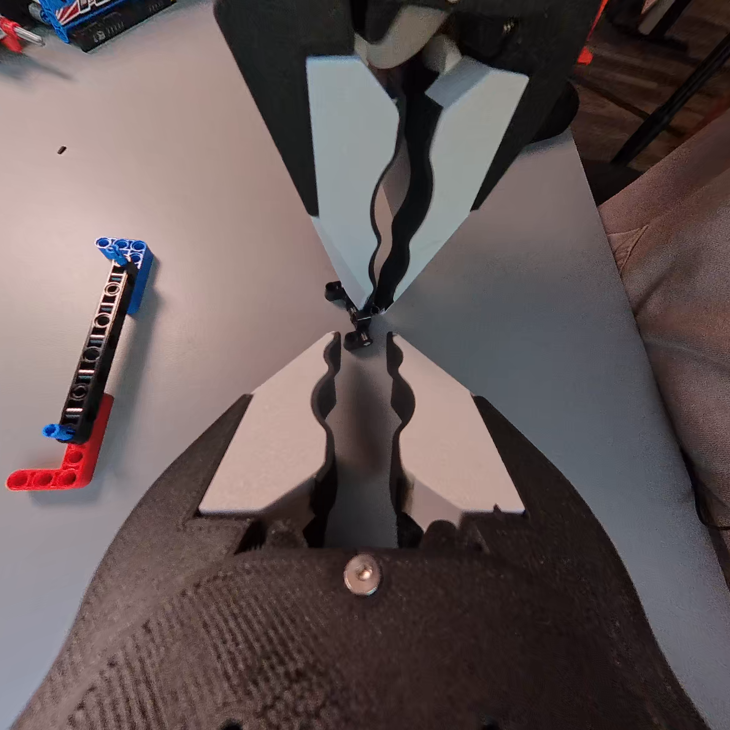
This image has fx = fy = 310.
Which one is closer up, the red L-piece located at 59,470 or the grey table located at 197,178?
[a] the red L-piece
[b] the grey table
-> a
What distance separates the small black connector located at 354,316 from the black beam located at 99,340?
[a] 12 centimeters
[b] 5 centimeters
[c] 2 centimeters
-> a
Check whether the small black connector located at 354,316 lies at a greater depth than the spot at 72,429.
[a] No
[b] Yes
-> b
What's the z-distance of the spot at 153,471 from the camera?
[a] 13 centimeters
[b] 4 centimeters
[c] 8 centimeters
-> a
